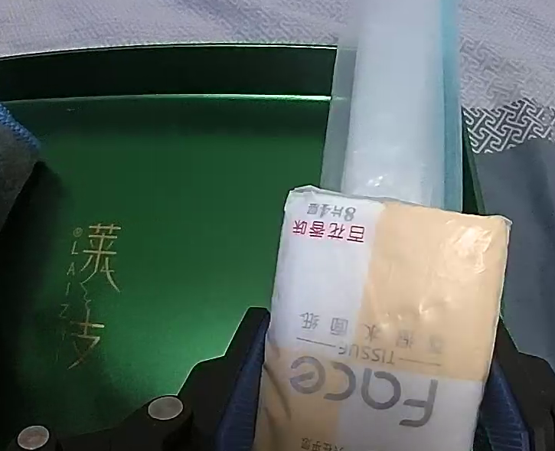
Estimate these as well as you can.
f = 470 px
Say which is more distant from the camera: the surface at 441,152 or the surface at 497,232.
surface at 441,152
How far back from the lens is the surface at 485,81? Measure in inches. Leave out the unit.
8.5
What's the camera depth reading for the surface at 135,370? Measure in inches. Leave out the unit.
6.0
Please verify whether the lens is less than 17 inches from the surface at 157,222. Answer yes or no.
Yes.
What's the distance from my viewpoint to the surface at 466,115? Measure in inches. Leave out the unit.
8.1
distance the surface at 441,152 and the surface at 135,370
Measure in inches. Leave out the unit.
4.9
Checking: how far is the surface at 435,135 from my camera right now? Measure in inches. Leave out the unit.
5.6
